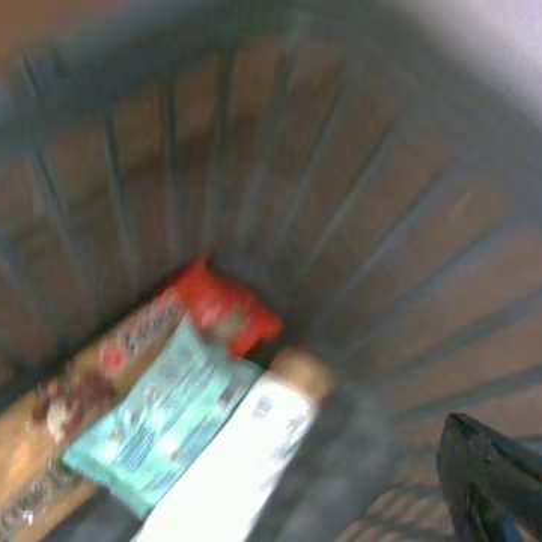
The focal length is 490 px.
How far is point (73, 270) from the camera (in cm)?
29.5
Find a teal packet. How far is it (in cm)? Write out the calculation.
Location: (136, 450)
Edge pixels: (104, 486), (223, 348)
Size in the image = sqrt((223 - 104)^2 + (486 - 348)^2) = 182 px
Actual size ≈ 12.9 cm
Distance = focal length * actual size / size in the image = 490 * 12.9 / 182 = 34.7 cm
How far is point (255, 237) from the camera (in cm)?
38.6
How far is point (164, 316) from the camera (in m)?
0.381
